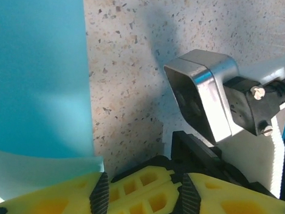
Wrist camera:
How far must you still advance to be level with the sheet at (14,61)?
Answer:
0.7 in
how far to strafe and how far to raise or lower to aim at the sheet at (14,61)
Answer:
left: 2.0 in, up: 1.7 in
